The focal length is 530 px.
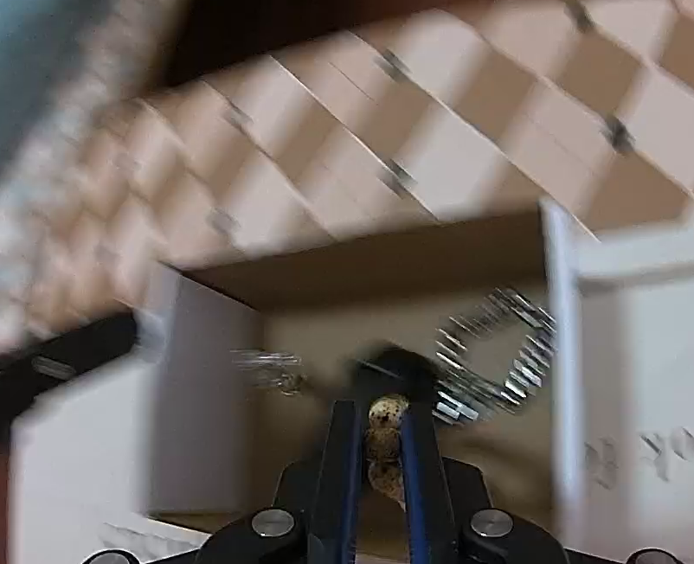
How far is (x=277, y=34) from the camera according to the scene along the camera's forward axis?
111.3cm

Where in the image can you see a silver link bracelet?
(501,353)

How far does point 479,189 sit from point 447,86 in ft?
0.244

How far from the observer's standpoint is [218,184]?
357mm

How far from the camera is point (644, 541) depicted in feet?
0.587

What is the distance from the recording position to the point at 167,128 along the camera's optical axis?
1.339ft

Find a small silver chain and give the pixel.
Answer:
[267, 366]

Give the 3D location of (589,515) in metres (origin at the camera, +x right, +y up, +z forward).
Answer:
(0.102, -0.099, 0.194)

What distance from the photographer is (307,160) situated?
1.067ft

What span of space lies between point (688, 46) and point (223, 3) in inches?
51.40

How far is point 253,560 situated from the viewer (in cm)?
6.9

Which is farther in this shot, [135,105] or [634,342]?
[135,105]

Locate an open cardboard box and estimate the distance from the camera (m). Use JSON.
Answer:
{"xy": [562, 353], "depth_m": 0.156}

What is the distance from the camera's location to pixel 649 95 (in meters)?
0.235

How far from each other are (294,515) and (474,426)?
0.165 metres

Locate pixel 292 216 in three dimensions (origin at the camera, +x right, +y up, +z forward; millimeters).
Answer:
(-33, 39, 316)

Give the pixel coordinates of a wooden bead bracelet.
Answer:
(386, 431)

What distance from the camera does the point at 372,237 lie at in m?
0.205

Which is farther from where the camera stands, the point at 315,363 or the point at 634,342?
the point at 315,363

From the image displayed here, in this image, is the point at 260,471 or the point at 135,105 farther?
the point at 135,105

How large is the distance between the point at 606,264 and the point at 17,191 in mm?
535
